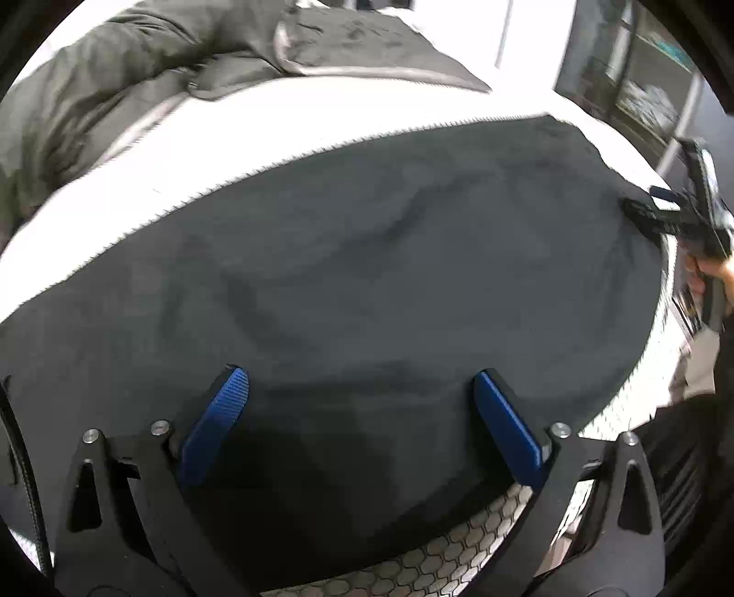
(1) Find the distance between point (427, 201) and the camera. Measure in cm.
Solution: 16.9 centimeters
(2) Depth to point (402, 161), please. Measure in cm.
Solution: 18.6 centimeters
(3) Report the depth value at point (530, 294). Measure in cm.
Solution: 13.7 centimeters
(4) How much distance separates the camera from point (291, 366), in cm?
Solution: 12.3 centimeters
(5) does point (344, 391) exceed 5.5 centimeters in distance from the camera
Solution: Yes
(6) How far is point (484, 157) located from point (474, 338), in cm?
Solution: 15.8 centimeters
